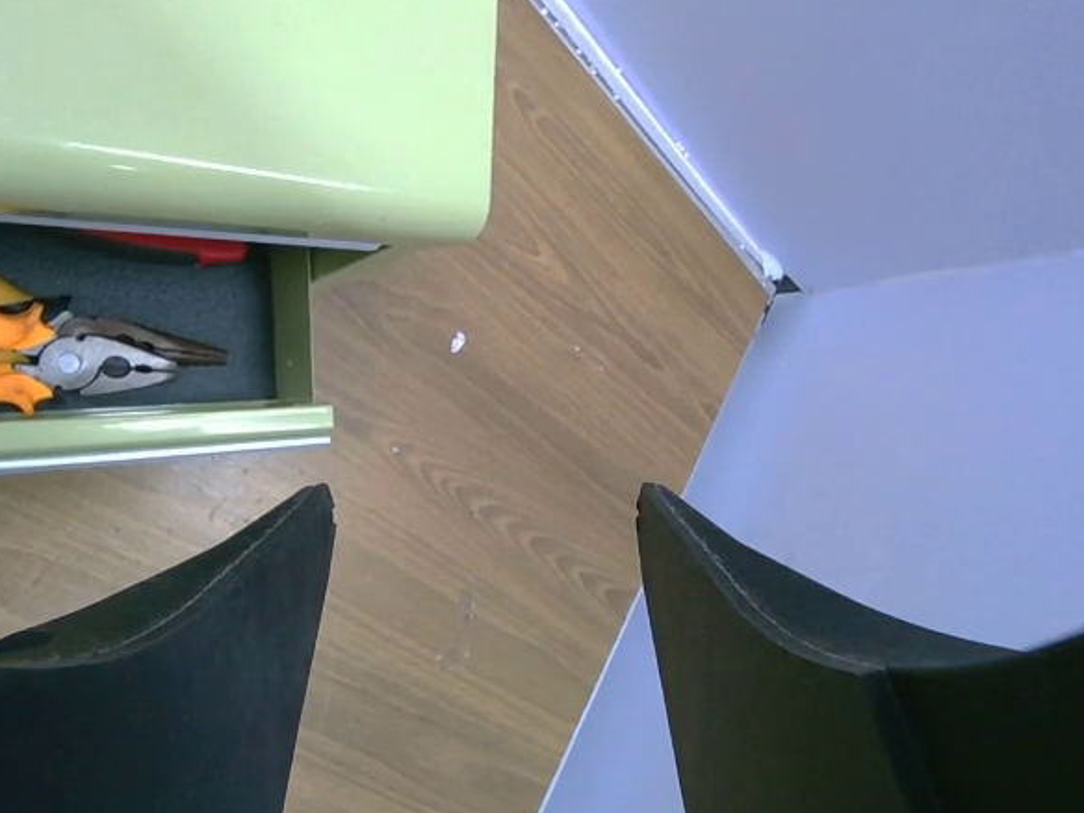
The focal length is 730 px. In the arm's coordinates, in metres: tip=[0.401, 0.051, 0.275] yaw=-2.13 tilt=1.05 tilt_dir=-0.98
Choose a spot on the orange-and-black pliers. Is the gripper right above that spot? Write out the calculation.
Orange-and-black pliers: pixel (36, 351)
Spot straight below the gripper: (198, 468)
Offset right in the image ≈ -0.071 m
Offset up in the image ≈ 0.049 m
Image right, in the arm's axes = (cos(yaw), sin(yaw)) = (cos(-2.13), sin(-2.13)) = (-0.531, -0.848)
Image up, in the arm's axes = (-sin(yaw), cos(yaw)) = (0.848, -0.531)
Move = offset right · image right + offset up · image up = -0.071 · (-0.531, -0.848) + 0.049 · (0.848, -0.531) = (0.079, 0.034) m
Goal = tip + move = (0.401, 0.051) + (0.079, 0.034) = (0.480, 0.085) m
Distance to move = √(0.079² + 0.034²) = 0.086 m
Lined up (within 0.02 m)? 0.086 ≥ 0.02, so no
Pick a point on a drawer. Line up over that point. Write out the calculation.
Drawer: pixel (245, 309)
Spot straight below the gripper: (198, 468)
Offset right in the image ≈ 0.017 m
Offset up in the image ≈ 0.078 m
Image right, in the arm's axes = (cos(yaw), sin(yaw)) = (cos(-2.13), sin(-2.13)) = (-0.531, -0.848)
Image up, in the arm's axes = (-sin(yaw), cos(yaw)) = (0.848, -0.531)
Move = offset right · image right + offset up · image up = 0.017 · (-0.531, -0.848) + 0.078 · (0.848, -0.531) = (0.057, -0.056) m
Goal = tip + move = (0.401, 0.051) + (0.057, -0.056) = (0.458, -0.005) m
Distance to move = √(0.057² + (-0.056)²) = 0.080 m
Lined up before moving (within 0.02 m)? 0.080 ≥ 0.02, so no
